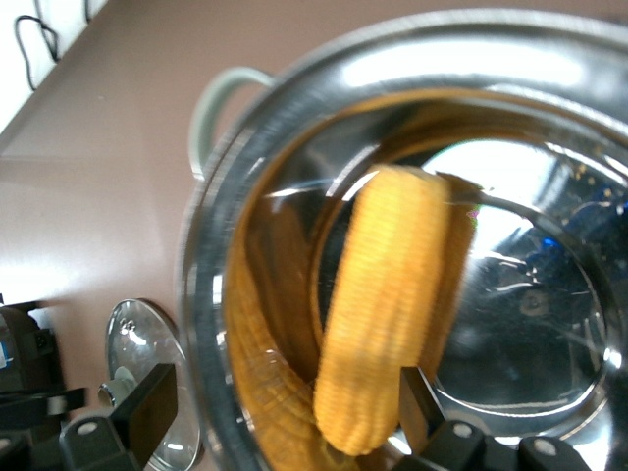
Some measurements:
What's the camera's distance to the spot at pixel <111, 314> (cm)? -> About 53.1 cm.
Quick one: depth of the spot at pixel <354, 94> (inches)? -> 5.5 in, roughly.
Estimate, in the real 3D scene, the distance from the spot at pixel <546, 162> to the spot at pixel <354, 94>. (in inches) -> Looks like 4.6 in.
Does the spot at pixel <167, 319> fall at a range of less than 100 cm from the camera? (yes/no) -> Yes.
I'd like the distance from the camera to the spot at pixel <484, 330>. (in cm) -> It's about 22.1 cm away.
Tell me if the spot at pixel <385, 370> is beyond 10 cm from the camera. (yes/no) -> Yes.
